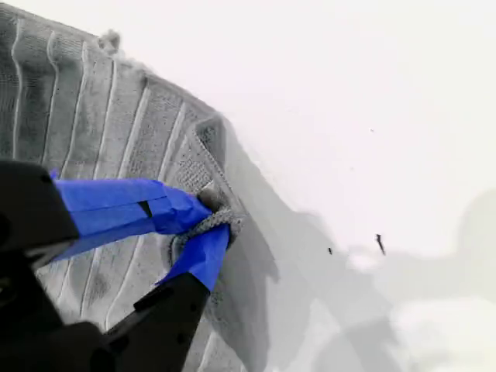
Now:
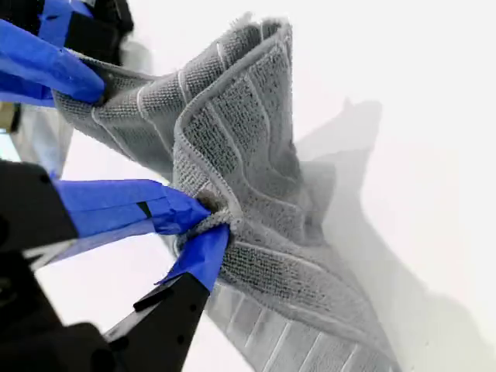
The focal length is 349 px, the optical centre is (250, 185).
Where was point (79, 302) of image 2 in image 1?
out of view
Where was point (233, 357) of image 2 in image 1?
out of view
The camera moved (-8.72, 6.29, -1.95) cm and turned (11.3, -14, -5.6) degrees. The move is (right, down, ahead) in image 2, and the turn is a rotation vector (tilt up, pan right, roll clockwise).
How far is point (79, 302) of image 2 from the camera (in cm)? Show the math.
Same point in image 1: out of view, so can't triangulate
Estimated depth ≈ 48.1 cm
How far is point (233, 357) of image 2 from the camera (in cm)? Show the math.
Same point in image 1: out of view, so can't triangulate
Estimated depth ≈ 30.3 cm
